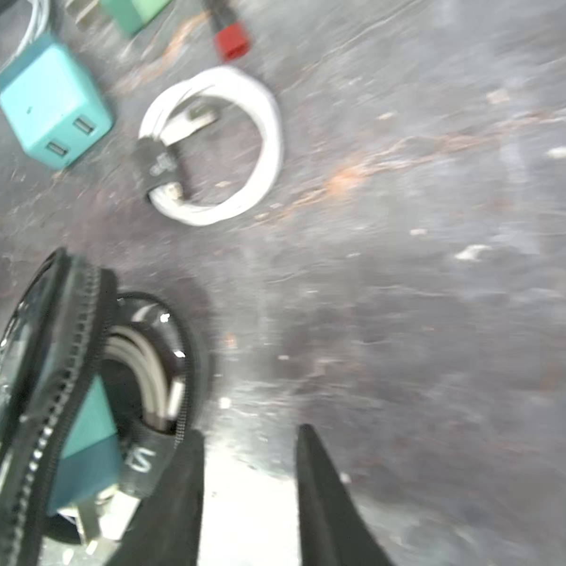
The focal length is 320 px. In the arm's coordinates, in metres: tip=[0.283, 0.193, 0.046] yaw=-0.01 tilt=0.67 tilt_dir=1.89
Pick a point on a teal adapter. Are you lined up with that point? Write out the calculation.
Teal adapter: pixel (50, 99)
Where the gripper would land, going straight down: (270, 420)
Error right in the picture ≈ -0.099 m
Error up in the picture ≈ 0.135 m
Picture right, in the arm's axes = (cos(yaw), sin(yaw)) = (cos(-0.01), sin(-0.01)) = (1.000, -0.010)
Picture up, in the arm's axes = (-sin(yaw), cos(yaw)) = (0.010, 1.000)
Move = error right · picture right + error up · picture up = -0.099 · (1.000, -0.010) + 0.135 · (0.010, 1.000) = (-0.098, 0.136) m
Goal = tip + move = (0.283, 0.193) + (-0.098, 0.136) = (0.185, 0.329) m
Distance to move = √((-0.098)² + 0.136²) = 0.168 m
Lined up (within 0.02 m)? 0.168 ≥ 0.02, so no
